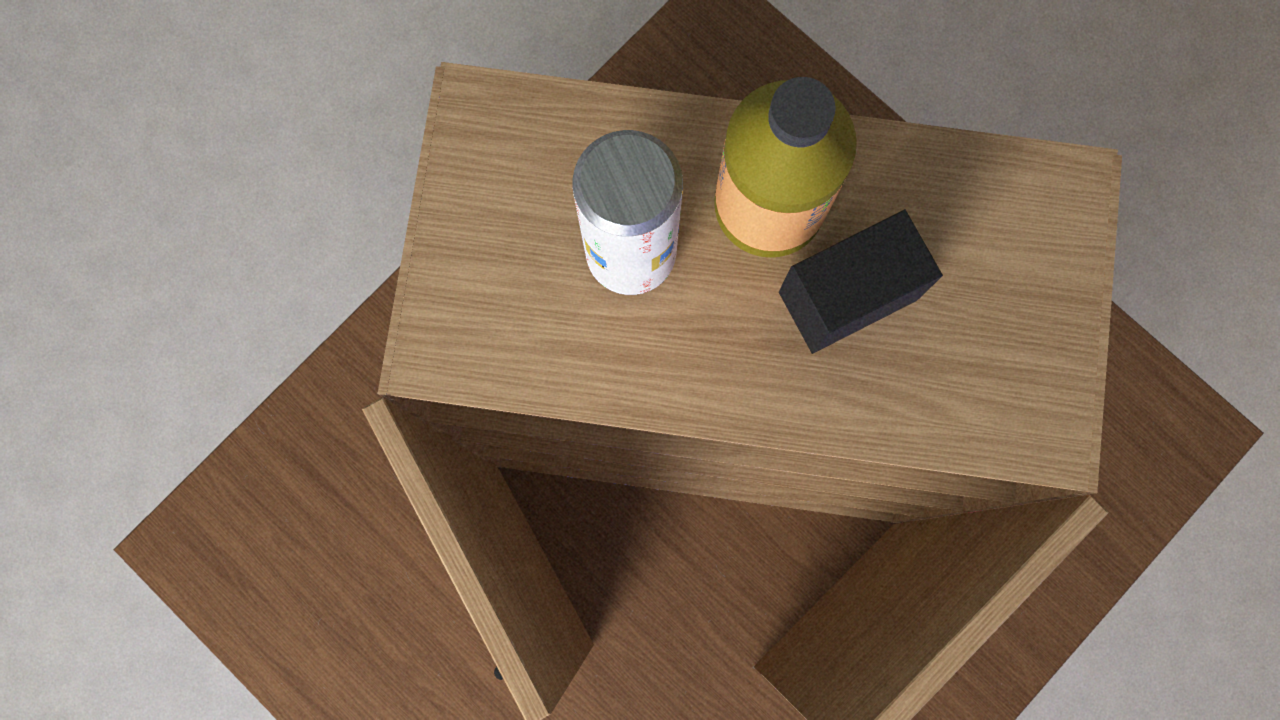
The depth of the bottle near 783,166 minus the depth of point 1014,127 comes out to -1678 millimeters.
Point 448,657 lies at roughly 1182 millimeters from the camera.
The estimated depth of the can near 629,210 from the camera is 557 millimeters.
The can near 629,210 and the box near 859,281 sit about 141 millimeters from each other.
